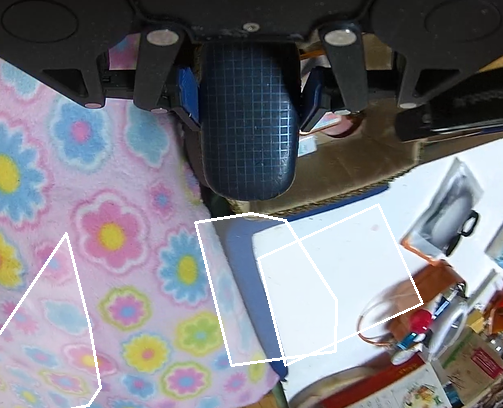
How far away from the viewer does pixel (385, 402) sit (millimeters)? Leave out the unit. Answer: 492
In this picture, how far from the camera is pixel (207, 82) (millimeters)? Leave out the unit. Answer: 116
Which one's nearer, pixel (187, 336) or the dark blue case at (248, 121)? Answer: dark blue case at (248, 121)
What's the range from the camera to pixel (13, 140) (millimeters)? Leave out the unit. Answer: 162
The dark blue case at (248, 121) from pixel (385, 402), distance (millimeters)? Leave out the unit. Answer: 651
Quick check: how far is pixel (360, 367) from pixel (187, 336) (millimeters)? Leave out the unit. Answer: 469
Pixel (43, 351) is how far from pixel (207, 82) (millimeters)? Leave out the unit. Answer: 325
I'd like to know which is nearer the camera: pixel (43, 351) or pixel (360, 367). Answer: pixel (43, 351)
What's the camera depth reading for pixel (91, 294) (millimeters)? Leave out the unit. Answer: 231
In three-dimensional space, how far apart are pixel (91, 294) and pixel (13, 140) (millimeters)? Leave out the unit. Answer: 145
